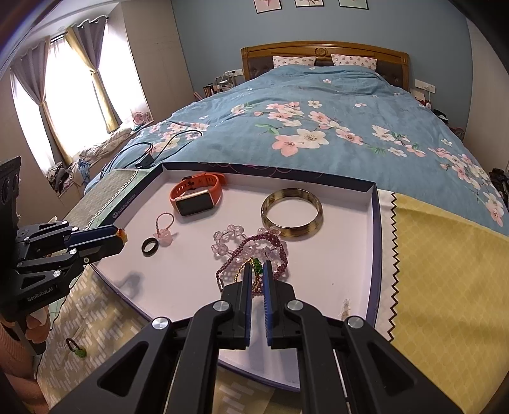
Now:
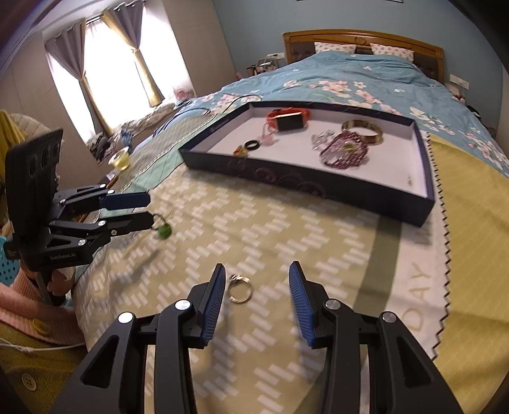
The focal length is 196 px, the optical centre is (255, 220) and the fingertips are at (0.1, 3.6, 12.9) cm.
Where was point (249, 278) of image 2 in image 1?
out of view
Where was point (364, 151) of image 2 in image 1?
[283, 263]
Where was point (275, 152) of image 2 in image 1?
[171, 259]
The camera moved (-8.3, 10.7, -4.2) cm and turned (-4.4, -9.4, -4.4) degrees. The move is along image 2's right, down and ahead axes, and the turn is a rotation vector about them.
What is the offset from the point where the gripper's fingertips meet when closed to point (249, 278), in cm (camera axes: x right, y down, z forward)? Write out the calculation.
Same point in image 1: out of view, so can't triangulate
Depth by eye ≈ 13.8 cm
Right of the camera = (x − centre x) × depth ÷ focal length = (249 − 255) × 13.8 ÷ 196 = -0.4 cm
Down from the camera = (y − centre y) × depth ÷ focal length = (278 − 220) × 13.8 ÷ 196 = 4.1 cm
Offset = (right, down, depth) − fingertips = (-0.4, 4.1, 13.8) − (0.1, 3.6, 12.9) = (-0.5, 0.5, 0.9) cm
Is that point where the fingertips would close? maybe
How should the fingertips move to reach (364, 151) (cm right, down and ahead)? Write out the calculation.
Same point in image 1: (283, 263)
Lens distortion: too large to triangulate
Depth by eye ≈ 18.6 cm
Right of the camera ≈ 12.2 cm
Down from the camera ≈ -7.7 cm
Offset = (right, down, depth) − fingertips = (12.2, -7.7, 18.6) − (0.1, 3.6, 12.9) = (12.1, -11.3, 5.7) cm
Is that point where the fingertips would close? no
